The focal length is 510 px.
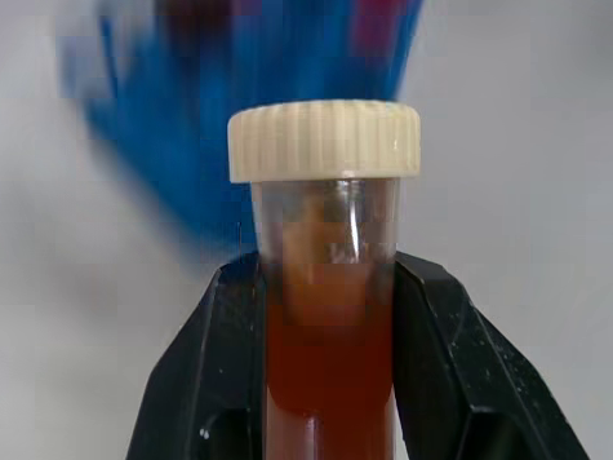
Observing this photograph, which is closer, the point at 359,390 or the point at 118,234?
the point at 359,390

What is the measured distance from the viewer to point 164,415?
0.060 metres

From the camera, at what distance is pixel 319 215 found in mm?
80

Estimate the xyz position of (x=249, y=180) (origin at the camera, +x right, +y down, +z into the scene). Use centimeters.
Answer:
(-0.9, -0.8, 8.4)

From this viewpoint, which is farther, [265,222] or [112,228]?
[112,228]

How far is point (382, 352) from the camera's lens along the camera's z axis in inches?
3.40

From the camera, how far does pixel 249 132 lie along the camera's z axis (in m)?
0.082

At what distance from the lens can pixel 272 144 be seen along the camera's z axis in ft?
0.260

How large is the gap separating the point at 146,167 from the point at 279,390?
0.454 ft

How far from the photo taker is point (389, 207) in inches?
3.34

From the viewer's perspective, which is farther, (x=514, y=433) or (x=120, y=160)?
(x=120, y=160)

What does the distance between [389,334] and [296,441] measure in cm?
2.5

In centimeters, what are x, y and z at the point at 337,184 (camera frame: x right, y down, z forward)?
(0.5, -0.7, 7.9)

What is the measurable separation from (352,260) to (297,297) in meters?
0.011

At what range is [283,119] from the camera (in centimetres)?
7.8

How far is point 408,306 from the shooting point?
8.2 centimetres
